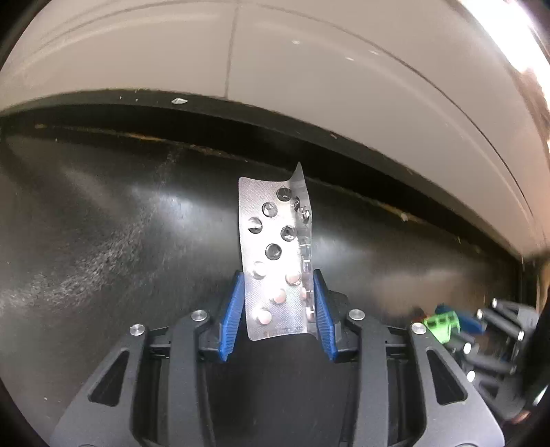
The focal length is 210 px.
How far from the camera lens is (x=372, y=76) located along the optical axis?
0.095m

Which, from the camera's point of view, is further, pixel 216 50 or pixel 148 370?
pixel 216 50

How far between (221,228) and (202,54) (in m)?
0.123

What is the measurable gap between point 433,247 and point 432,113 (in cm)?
15.4

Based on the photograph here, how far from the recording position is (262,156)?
164 millimetres

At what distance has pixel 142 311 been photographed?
11.3 cm

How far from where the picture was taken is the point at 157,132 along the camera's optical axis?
0.151 metres

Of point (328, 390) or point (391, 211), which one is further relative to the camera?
point (391, 211)

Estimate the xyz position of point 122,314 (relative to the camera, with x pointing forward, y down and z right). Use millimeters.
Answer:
(108, 63, -106)

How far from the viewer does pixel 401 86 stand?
3.66 inches

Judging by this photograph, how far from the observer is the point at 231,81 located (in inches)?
4.69

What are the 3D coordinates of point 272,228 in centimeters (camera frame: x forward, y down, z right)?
(14.7, 0.4, -0.2)

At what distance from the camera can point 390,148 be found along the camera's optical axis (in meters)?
0.144

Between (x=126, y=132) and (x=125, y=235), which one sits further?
(x=126, y=132)

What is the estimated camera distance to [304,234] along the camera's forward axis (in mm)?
142

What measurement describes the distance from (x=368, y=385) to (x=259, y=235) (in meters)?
0.115

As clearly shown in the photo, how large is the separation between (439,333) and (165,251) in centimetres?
22.3

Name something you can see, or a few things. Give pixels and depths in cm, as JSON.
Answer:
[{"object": "black bench", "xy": [103, 224], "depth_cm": 12.3}, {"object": "silver blister pack", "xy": [275, 261], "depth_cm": 14.1}]
